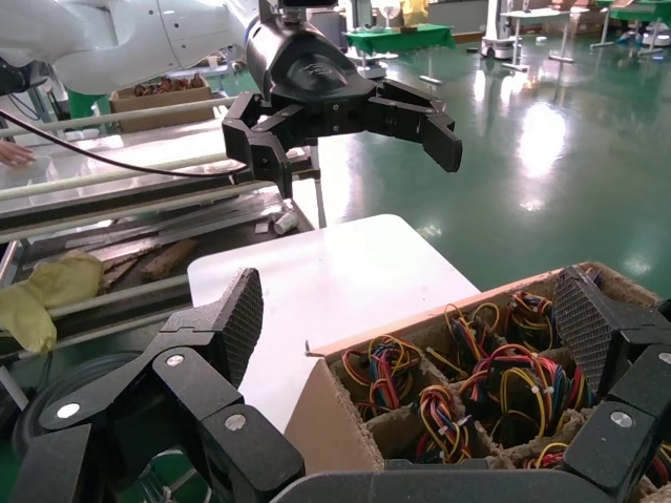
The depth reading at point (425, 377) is 1.5 feet.
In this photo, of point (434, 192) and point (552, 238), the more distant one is point (434, 192).
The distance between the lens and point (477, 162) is 10.5 feet.
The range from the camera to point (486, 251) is 7.5 feet.
